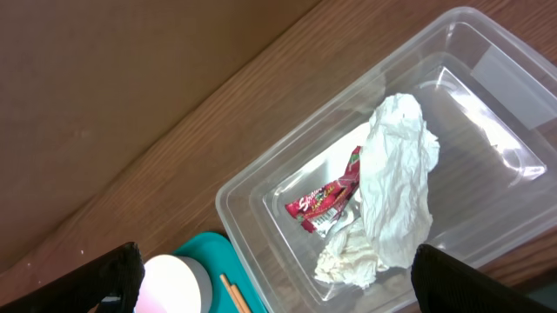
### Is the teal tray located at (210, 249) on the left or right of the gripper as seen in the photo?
Left.

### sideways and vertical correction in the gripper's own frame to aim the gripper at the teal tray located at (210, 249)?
Left by 4.0 inches and down by 9.3 inches.

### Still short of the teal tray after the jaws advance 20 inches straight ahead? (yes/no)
No.

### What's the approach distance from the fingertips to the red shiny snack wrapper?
8.0 inches.

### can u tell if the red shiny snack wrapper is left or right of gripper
Right.

